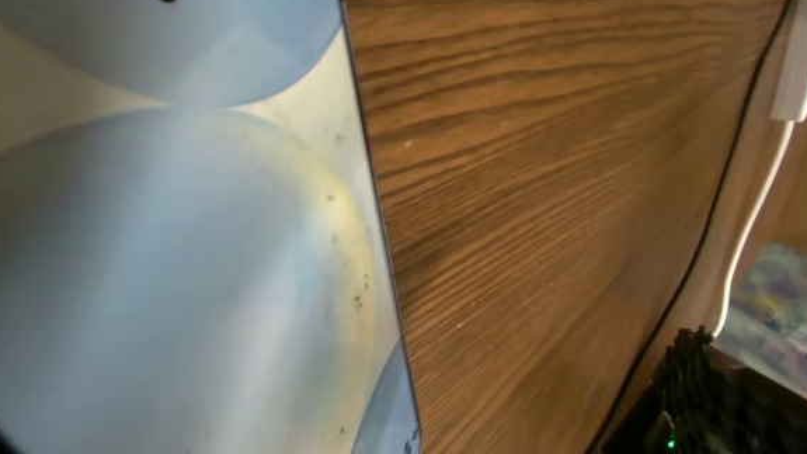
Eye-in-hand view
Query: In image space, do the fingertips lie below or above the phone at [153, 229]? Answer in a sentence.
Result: The fingertips appear below the phone at [153, 229] in the image.
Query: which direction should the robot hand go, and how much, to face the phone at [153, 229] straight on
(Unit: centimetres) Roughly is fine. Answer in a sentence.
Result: Translate 4 cm to the left and 4 cm up.
